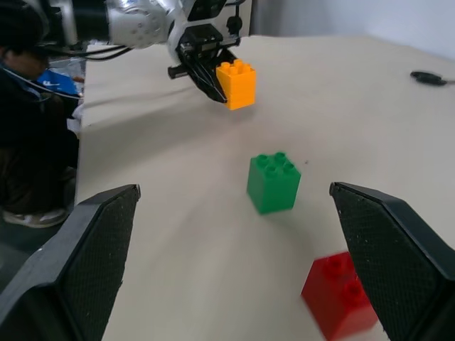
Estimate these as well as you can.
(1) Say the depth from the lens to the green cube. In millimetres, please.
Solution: 211
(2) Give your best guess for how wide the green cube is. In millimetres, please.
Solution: 42
